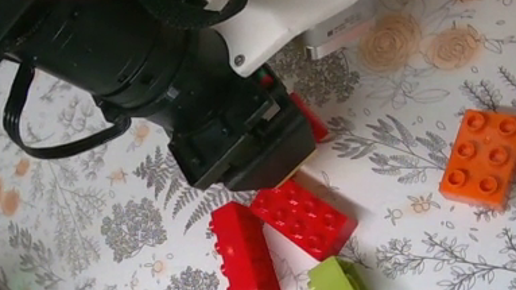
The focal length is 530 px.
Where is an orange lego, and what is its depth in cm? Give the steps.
Pixel: (492, 138)
Edges: (470, 203), (500, 113)
Apparent size = sqrt((500 - 470)^2 + (203 - 113)^2) = 95 px
Actual size: about 5.0 cm
Depth = focal length * actual size / apparent size = 530 * 5.0 / 95 = 27.9 cm
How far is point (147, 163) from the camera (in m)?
0.442
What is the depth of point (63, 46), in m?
0.198
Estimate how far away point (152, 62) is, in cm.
22.4
